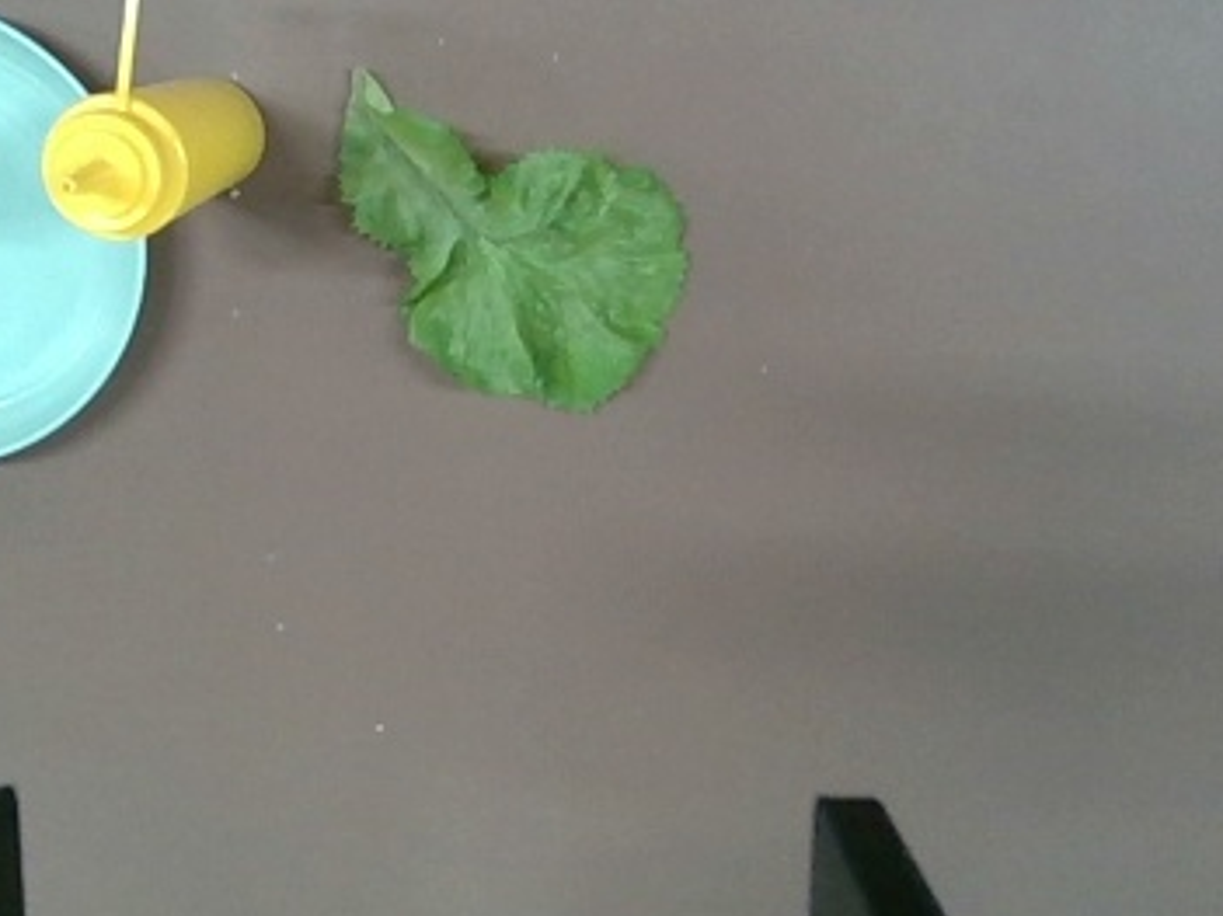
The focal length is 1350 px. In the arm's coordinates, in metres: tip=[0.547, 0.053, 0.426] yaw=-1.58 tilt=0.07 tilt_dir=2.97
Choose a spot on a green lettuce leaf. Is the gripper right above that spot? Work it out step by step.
Green lettuce leaf: pixel (552, 259)
Going straight down, the gripper lands at: (493, 292)
Error right in the picture ≈ 0.025 m
Error up in the picture ≈ 0.014 m
Picture right, in the arm's axes = (cos(yaw), sin(yaw)) = (cos(-1.58), sin(-1.58)) = (-0.009, -1.000)
Picture up, in the arm's axes = (-sin(yaw), cos(yaw)) = (1.000, -0.009)
Move = error right × picture right + error up × picture up = 0.025 × (-0.009, -1.000) + 0.014 × (1.000, -0.009) = (0.014, -0.025) m
Target = tip + move = (0.547, 0.053) + (0.014, -0.025) = (0.561, 0.028) m
Distance to move = √(0.014² + (-0.025)²) = 0.029 m
Lined up (within 0.02 m)? 0.029 ≥ 0.02, so no
